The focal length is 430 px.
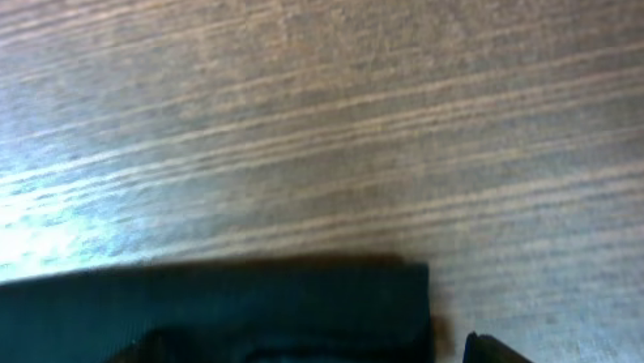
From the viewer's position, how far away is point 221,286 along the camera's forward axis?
107mm

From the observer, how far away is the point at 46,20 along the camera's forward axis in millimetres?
111

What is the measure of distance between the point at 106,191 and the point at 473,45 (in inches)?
3.94

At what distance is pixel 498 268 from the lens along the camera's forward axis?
0.104m

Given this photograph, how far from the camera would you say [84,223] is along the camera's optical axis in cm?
11.0

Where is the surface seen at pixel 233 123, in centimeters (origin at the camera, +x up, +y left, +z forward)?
(1.5, 2.2, 10.8)

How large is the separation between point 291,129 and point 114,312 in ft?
0.216

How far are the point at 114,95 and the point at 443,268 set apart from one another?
9.5 cm

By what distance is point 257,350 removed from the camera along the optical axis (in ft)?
0.348

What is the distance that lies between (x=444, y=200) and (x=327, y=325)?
43 mm

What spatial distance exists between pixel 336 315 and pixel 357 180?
3.4 centimetres

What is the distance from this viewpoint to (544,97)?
0.104 meters

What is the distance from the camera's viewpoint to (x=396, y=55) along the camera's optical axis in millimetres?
106

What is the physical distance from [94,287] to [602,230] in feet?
0.425

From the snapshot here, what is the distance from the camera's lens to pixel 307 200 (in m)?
0.107

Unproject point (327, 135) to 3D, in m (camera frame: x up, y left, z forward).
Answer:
(0.012, -0.001, 0.107)

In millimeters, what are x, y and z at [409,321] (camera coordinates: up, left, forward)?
(-35, -22, 104)

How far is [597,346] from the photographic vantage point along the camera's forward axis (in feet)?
0.336
